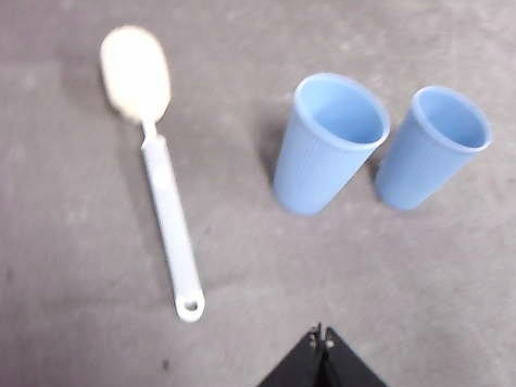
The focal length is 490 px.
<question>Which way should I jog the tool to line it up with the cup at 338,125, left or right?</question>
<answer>Right, judging by the image.</answer>
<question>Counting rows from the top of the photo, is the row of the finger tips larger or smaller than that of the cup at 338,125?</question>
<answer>The row number is larger for the finger tips.</answer>
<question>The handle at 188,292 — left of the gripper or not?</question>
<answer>Yes.</answer>
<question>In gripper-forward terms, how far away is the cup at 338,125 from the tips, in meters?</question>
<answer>0.357 meters in the pointing direction.</answer>
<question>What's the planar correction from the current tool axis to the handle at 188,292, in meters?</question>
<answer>You'd move 0.100 meters to the left and 0.092 meters down.</answer>
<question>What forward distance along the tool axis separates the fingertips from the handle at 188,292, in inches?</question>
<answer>The handle at 188,292 is 8.7 inches ahead.</answer>
